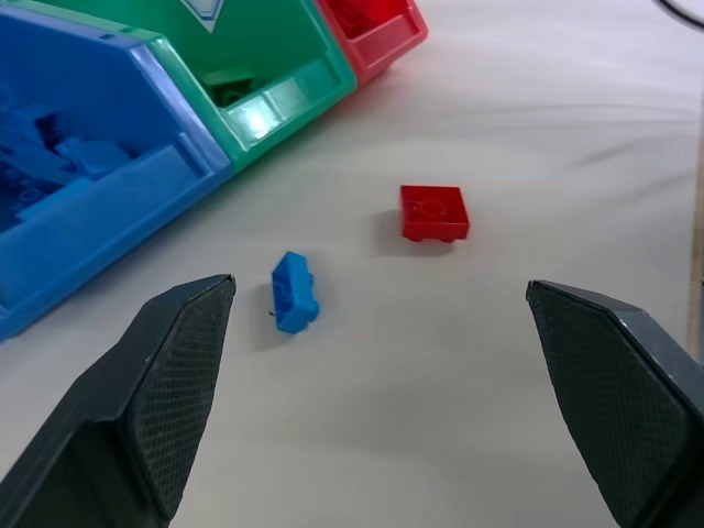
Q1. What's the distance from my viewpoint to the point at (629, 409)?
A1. 6.7 centimeters

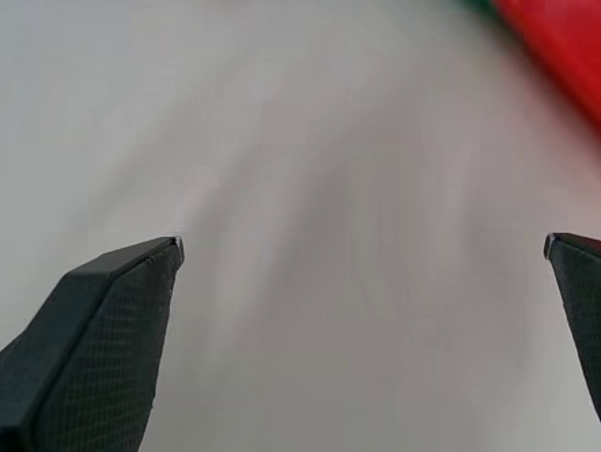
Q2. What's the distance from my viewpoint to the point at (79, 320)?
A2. 6.9 centimeters

